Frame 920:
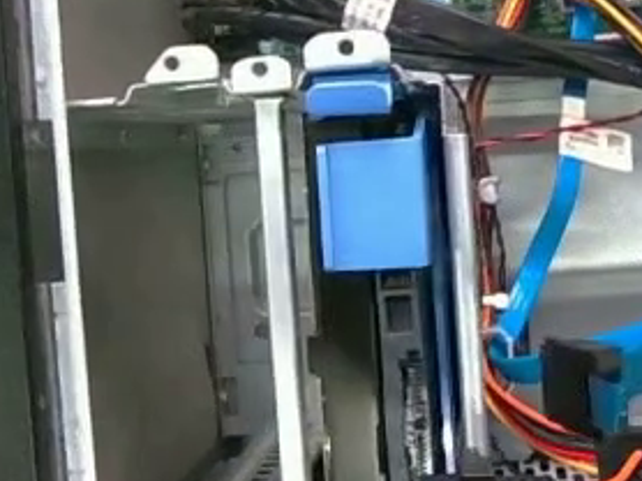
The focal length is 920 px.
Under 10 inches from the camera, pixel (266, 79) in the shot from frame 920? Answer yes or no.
Yes.
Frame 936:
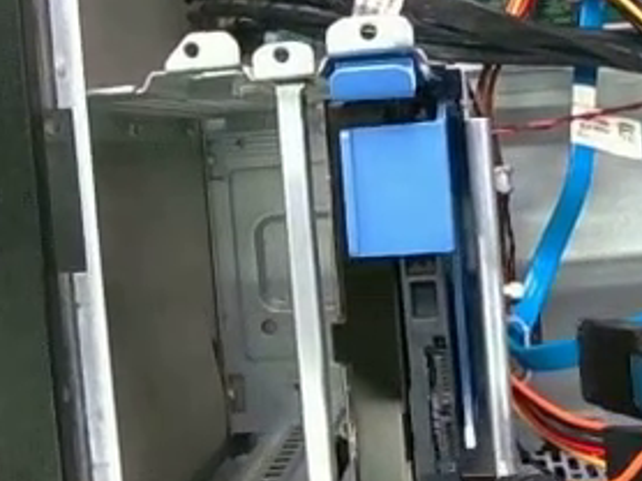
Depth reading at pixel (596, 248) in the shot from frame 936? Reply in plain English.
Close to 13.1 inches.
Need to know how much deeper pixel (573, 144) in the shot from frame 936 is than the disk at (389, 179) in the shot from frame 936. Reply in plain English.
It's 3.2 inches farther away.
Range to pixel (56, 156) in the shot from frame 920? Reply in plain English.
Roughly 7.3 inches from the viewpoint.
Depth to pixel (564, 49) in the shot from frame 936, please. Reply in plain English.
Maybe 10.1 inches.
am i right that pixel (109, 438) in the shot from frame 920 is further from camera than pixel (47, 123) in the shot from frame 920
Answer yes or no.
Yes.
